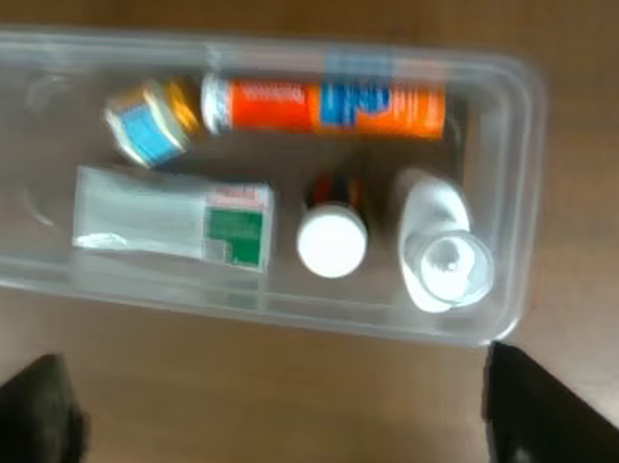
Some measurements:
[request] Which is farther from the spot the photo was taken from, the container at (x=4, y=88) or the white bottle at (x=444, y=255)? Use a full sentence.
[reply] Of the container at (x=4, y=88) and the white bottle at (x=444, y=255), the one with the larger depth is the container.
